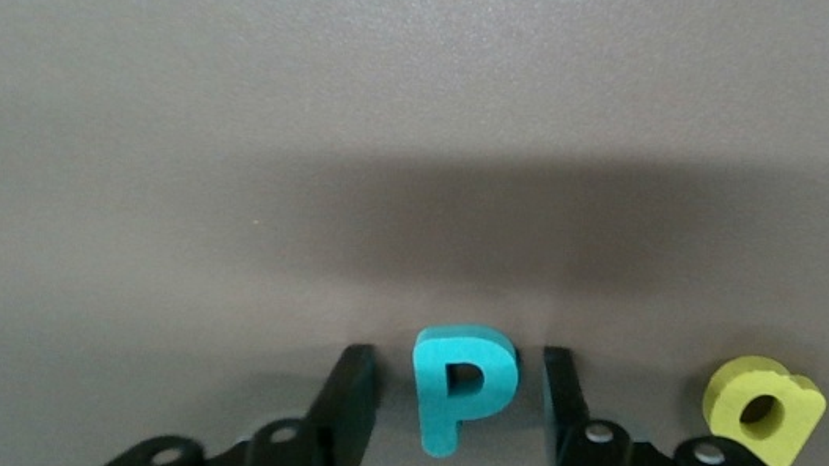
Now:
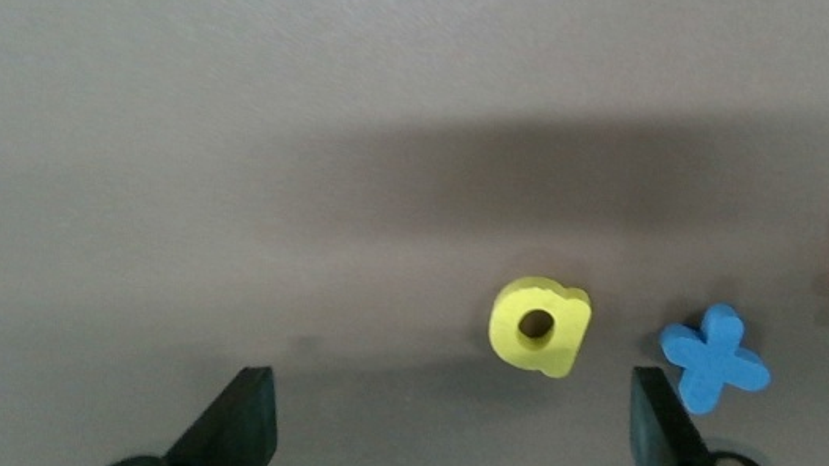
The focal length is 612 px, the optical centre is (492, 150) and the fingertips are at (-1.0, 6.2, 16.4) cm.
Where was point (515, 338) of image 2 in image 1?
[738, 423]
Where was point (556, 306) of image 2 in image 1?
[789, 394]
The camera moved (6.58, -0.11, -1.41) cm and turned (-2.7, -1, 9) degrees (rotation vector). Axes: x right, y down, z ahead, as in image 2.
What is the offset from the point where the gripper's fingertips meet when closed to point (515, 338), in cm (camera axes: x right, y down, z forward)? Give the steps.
Match in image 1: (738, 423)
Lens distortion: small
Corrected for the turn = (738, 423) rotated by (2.7, 1, -9) degrees = (783, 349)
Disparity in x = 783 - 515 = 268 px
Pixels from centre = 783 - 492 = 291 px
Depth = (focal length * move right - pixels from centre * move ahead) / disparity = (612 * 6.58 - 291 * (-1.41)) / 268 = (4026.96 - (-410.31)) / 268 = 4437.27 / 268 = 16.6 cm
Right of the camera = (x - centre x) * depth / focal length = (515 - 492) * 16.6 / 612 = 0.6 cm
Down from the camera = (y - centre y) * depth / focal length = (338 - 150) * 16.6 / 612 = 5.1 cm
Offset = (right, down, depth) - fingertips = (0.6, 5.1, 16.6) - (-1.0, 6.2, 16.4) = (1.6, -1.1, 0.2) cm
Between the fingers? maybe
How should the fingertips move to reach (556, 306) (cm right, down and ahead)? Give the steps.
Match in image 1: (789, 394)
Lens distortion: small
Corrected for the turn = (789, 394) rotated by (2.7, 1, -9) degrees = (830, 314)
Disparity in x = 830 - 556 = 274 px
Pixels from centre = 830 - 492 = 338 px
Depth = (focal length * move right - pixels from centre * move ahead) / disparity = (612 * 6.58 - 338 * (-1.41)) / 274 = (4026.96 - (-476.58)) / 274 = 4503.54 / 274 = 16.4 cm
Right of the camera = (x - centre x) * depth / focal length = (556 - 492) * 16.4 / 612 = 1.7 cm
Down from the camera = (y - centre y) * depth / focal length = (306 - 150) * 16.4 / 612 = 4.2 cm
Offset = (right, down, depth) - fingertips = (1.7, 4.2, 16.4) - (-1.0, 6.2, 16.4) = (2.7, -2.0, 0.0) cm
Between the fingers? no
